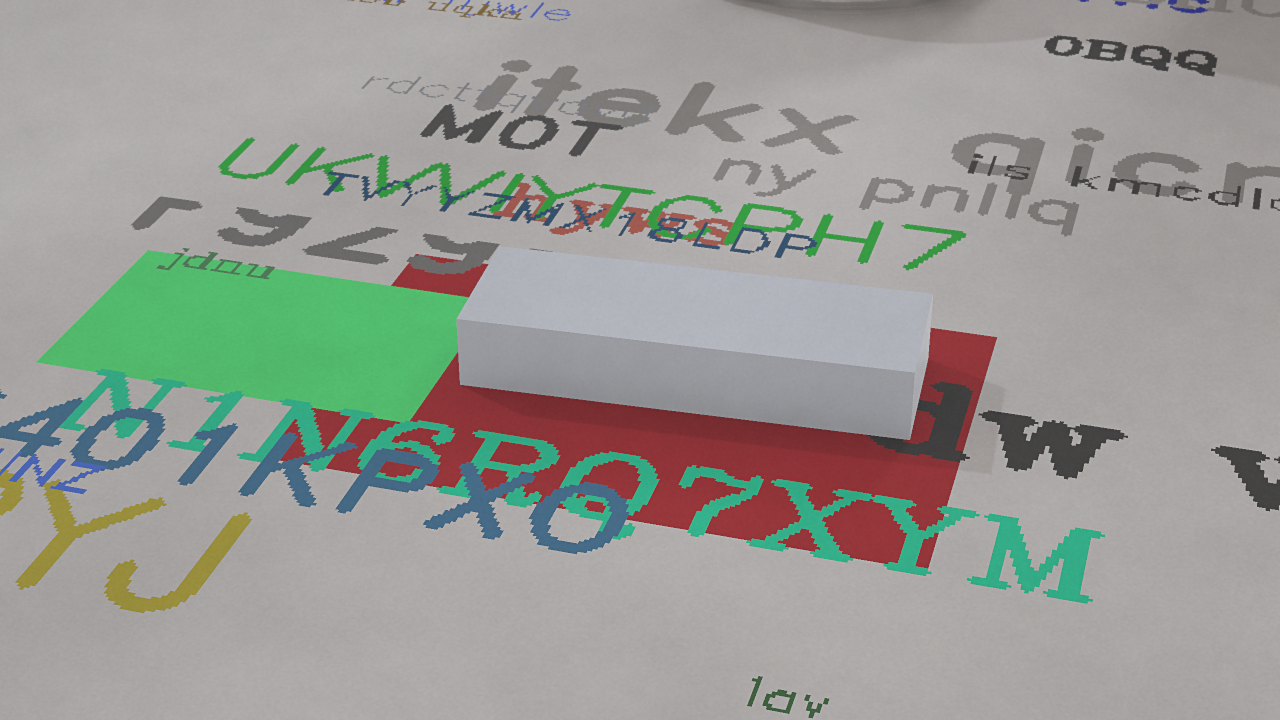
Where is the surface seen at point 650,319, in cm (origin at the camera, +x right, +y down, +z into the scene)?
(0.2, -0.8, 41.4)

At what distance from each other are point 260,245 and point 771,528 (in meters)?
0.147

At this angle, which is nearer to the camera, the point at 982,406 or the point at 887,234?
the point at 982,406

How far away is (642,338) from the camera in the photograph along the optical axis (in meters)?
0.408

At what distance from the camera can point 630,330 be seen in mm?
411

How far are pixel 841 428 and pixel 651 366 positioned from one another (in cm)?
3.7

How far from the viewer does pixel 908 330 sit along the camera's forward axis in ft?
1.346

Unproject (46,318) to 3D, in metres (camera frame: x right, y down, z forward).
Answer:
(-0.121, -0.008, 0.444)

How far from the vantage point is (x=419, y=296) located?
1.480 feet

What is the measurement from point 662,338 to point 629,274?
0.025m

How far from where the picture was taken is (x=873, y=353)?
0.403 m

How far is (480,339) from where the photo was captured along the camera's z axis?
1.364 feet

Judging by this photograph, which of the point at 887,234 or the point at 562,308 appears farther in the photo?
the point at 887,234

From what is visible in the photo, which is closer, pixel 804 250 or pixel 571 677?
pixel 571 677

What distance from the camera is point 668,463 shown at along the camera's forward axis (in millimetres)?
399

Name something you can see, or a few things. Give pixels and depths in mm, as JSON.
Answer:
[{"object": "block", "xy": [697, 341], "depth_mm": 407}]

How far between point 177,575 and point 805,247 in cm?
16.2

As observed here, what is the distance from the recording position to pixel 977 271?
18.08 inches
